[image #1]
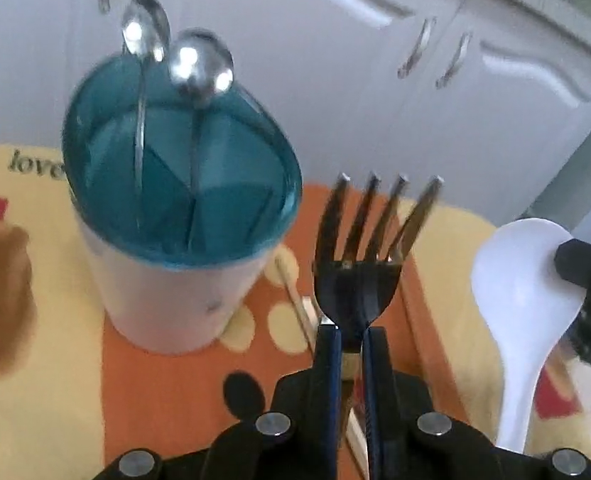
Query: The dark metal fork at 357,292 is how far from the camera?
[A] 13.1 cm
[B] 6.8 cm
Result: [A] 13.1 cm
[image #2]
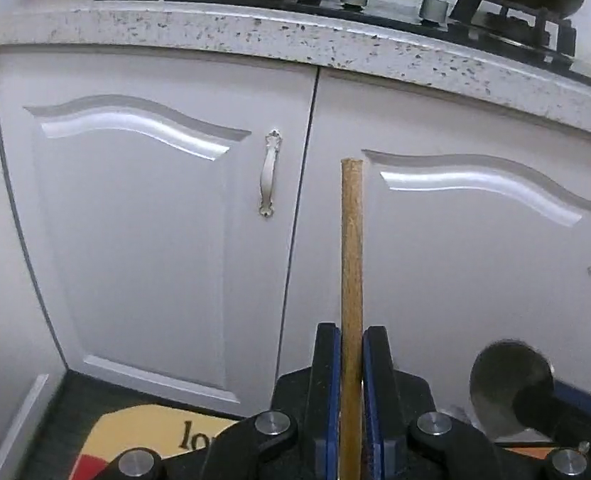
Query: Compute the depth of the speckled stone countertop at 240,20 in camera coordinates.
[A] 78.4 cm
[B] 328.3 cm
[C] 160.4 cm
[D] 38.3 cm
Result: [D] 38.3 cm
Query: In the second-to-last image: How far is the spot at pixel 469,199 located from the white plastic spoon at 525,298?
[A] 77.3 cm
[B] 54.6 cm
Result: [A] 77.3 cm
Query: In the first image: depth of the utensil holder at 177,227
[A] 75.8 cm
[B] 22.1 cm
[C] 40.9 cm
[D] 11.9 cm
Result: [B] 22.1 cm
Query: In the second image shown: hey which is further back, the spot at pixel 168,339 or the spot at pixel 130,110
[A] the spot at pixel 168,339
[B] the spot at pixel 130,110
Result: [A] the spot at pixel 168,339
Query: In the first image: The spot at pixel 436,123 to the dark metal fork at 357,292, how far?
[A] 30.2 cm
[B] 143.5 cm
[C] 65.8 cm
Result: [C] 65.8 cm
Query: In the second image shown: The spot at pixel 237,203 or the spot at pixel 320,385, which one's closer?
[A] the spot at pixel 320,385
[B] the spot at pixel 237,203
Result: [A] the spot at pixel 320,385
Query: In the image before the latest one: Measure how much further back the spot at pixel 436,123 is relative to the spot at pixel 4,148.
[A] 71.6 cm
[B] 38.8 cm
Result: [B] 38.8 cm
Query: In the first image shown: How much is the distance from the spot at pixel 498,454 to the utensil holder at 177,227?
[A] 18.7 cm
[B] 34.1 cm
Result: [A] 18.7 cm
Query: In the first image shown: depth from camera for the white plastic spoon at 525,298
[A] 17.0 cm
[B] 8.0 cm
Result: [A] 17.0 cm
